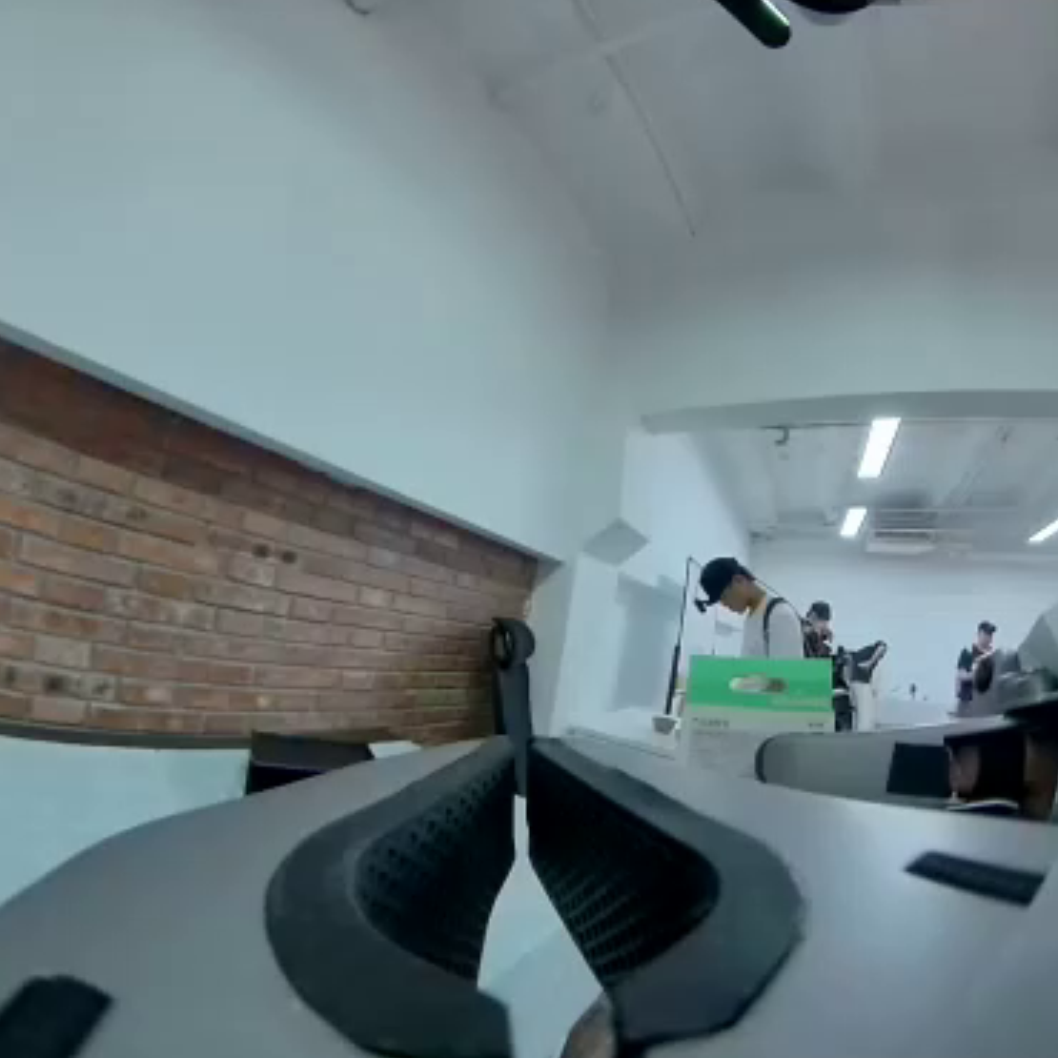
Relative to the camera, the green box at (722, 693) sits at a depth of 7.1 in.
